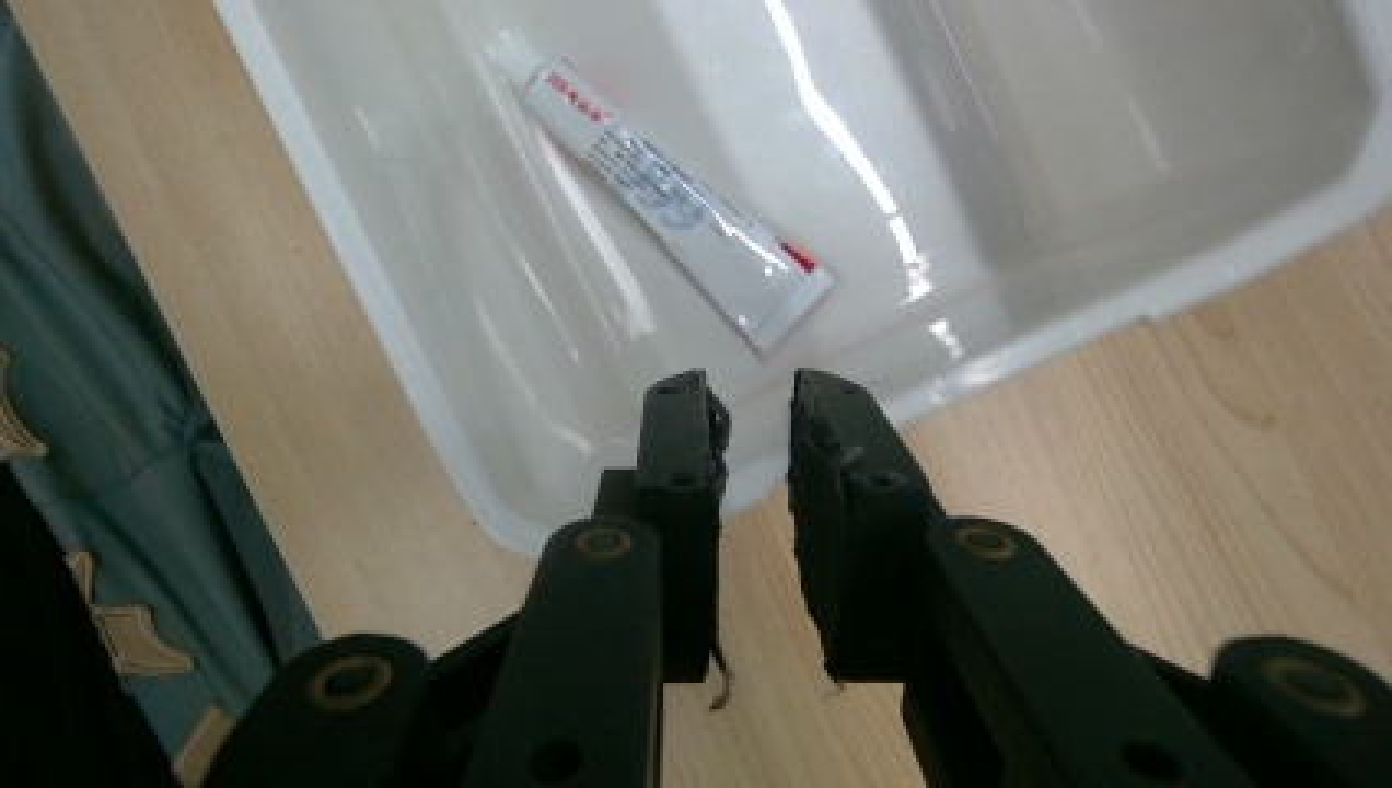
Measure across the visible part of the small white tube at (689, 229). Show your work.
Actual size ~ 12.6 cm
Edges: (522, 97), (800, 317)
Apparent size = sqrt((800 - 522)**2 + (317 - 97)**2) = 355 px
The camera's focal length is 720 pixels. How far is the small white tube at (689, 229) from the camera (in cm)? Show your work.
Depth = focal length * actual size / apparent size = 720 * 12.6 / 355 = 25.6 cm
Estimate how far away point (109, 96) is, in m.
0.269
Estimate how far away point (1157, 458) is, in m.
0.245
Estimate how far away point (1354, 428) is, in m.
0.239
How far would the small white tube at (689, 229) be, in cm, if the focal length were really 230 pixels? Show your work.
Depth = focal length * actual size / apparent size = 230 * 12.6 / 355 = 8.2 cm
